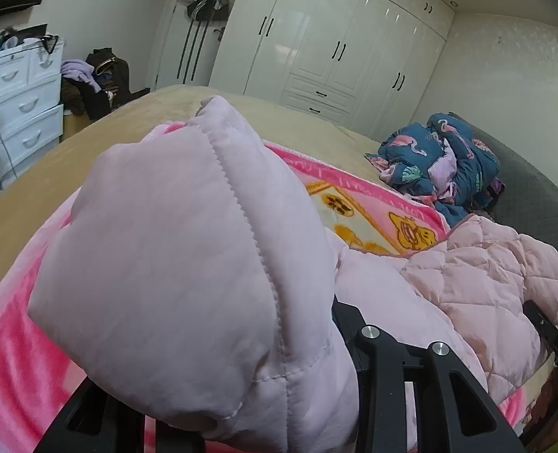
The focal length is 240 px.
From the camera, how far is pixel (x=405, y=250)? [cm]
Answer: Approximately 57.1 centimetres
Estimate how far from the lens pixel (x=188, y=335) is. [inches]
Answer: Approximately 1.9 inches
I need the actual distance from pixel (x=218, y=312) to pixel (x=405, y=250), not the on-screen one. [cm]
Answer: Approximately 62.6 centimetres
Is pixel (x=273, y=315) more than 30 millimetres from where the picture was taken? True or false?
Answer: True
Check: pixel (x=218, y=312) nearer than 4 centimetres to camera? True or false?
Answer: False
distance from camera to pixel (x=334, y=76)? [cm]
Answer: Approximately 220.4 centimetres
